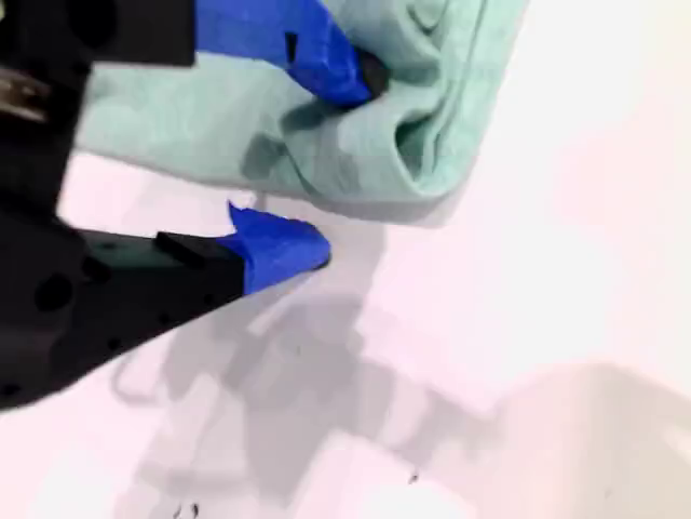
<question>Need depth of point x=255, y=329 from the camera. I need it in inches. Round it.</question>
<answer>5 inches</answer>
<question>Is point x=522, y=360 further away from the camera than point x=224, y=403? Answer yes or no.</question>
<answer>No</answer>
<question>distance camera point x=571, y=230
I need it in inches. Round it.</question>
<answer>3 inches</answer>
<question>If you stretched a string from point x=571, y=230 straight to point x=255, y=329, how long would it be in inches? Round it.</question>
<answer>4 inches</answer>
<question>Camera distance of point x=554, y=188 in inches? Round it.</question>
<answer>4 inches</answer>
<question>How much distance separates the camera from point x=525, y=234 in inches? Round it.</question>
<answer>4 inches</answer>
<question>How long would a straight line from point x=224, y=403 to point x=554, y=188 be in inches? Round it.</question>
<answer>5 inches</answer>
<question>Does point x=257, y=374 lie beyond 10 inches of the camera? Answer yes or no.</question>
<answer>No</answer>
